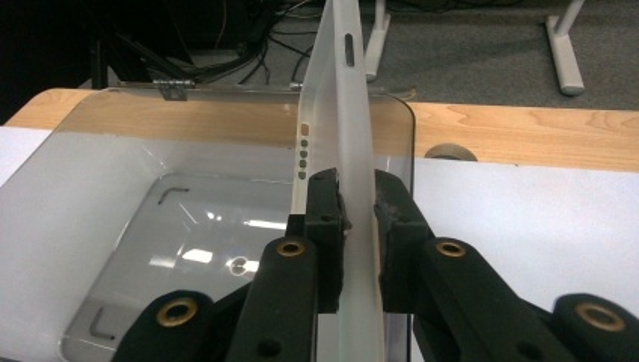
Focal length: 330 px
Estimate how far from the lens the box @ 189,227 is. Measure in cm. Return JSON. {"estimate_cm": 27.4}
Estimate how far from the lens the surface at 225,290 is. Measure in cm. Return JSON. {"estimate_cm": 23.7}
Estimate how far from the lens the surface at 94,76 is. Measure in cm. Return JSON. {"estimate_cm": 123.1}
